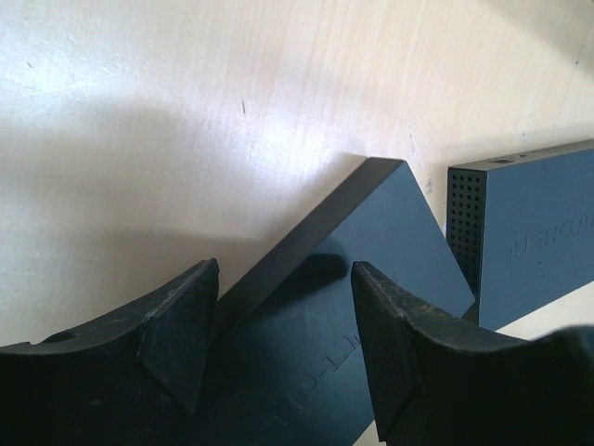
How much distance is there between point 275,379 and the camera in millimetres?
147

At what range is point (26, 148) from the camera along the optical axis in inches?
4.45

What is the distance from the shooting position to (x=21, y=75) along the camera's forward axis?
0.357 feet

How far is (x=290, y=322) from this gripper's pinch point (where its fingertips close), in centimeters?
2.2

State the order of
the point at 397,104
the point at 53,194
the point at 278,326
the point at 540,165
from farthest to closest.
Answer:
the point at 540,165 → the point at 397,104 → the point at 278,326 → the point at 53,194

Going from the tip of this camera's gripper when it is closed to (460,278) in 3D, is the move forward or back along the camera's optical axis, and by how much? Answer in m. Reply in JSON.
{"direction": "forward", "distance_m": 0.038}

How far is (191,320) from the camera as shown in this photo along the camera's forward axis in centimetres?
11.7

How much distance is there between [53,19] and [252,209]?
9.0cm

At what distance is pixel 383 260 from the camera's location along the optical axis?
0.160 metres

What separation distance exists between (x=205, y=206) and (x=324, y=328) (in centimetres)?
7.0

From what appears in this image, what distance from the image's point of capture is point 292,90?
14.9cm

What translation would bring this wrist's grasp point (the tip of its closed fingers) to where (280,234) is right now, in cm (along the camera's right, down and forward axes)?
(-0.3, -1.3, 1.2)

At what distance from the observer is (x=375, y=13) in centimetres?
15.9

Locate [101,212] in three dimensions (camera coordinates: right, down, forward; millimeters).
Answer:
(-70, -6, 127)

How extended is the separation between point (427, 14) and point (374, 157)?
0.074 meters

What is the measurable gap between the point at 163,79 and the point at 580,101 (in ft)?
0.889

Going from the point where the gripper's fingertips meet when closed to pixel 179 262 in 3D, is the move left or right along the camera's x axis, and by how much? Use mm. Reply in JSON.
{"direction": "left", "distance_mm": 42}

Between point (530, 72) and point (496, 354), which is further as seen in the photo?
point (530, 72)

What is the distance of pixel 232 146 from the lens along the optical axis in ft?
0.469

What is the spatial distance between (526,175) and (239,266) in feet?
0.531

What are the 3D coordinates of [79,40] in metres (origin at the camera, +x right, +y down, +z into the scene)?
(-0.069, -0.059, 0.113)

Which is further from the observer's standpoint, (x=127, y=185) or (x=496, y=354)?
(x=127, y=185)

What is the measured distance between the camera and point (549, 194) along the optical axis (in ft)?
0.693

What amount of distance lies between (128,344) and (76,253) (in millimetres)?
68

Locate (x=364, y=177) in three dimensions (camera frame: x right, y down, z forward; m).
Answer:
(0.029, -0.023, 0.163)

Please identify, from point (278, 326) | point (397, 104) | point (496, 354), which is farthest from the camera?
point (397, 104)

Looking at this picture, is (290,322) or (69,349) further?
(290,322)
